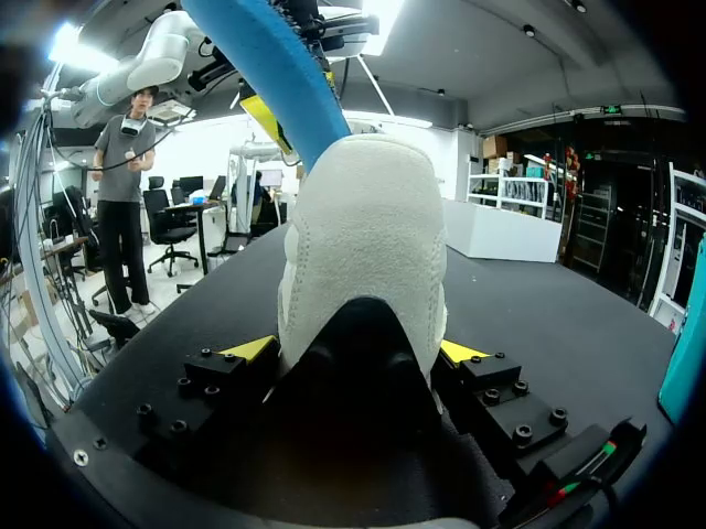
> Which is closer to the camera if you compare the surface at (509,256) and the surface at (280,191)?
surface at (509,256)
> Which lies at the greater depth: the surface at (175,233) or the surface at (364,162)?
surface at (175,233)
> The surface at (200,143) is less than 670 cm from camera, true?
Yes
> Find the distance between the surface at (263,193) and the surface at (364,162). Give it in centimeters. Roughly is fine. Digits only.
406
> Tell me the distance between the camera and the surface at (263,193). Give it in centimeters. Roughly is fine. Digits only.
366
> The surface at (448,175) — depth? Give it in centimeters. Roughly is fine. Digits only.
451
